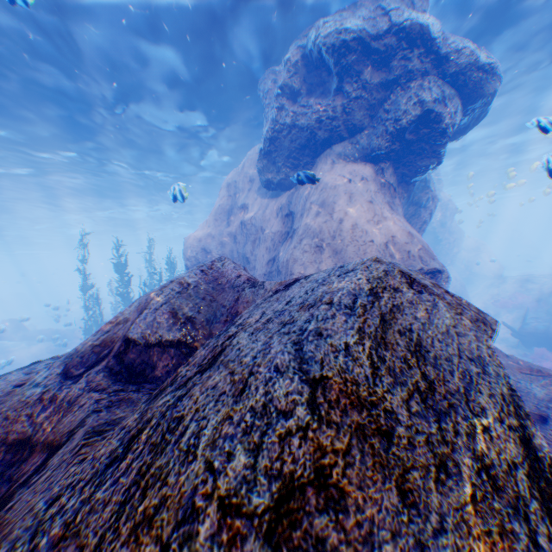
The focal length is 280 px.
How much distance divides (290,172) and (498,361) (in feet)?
29.2

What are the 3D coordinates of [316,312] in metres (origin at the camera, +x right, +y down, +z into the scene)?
(0.21, 0.19, 1.46)

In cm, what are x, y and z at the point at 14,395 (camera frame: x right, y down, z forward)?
(-263, 120, 277)

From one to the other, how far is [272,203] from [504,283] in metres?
24.3

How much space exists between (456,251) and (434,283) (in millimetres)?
28040

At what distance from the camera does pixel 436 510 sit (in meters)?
0.96

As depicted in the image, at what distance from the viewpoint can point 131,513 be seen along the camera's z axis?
3.09 feet

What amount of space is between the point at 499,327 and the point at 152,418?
2411cm

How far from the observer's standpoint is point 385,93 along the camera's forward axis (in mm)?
7289

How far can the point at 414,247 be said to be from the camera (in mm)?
6766

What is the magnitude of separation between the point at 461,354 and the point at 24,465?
3251 millimetres

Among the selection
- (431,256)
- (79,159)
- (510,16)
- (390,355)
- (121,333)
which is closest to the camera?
(390,355)

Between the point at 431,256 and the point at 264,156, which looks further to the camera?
the point at 264,156

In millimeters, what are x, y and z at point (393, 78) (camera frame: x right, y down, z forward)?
(2989, -5026, 7008)

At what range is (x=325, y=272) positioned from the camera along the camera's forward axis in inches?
88.2

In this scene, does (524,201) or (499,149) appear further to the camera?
(524,201)

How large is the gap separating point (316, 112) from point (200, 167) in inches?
517

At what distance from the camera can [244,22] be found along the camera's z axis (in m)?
8.23

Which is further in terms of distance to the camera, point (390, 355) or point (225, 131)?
point (225, 131)

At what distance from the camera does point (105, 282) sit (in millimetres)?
63250

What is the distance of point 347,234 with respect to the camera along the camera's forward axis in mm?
6879

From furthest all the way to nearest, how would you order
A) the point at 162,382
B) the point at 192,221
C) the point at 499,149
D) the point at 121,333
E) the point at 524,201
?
the point at 524,201, the point at 192,221, the point at 499,149, the point at 121,333, the point at 162,382

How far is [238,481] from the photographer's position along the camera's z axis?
0.88 metres
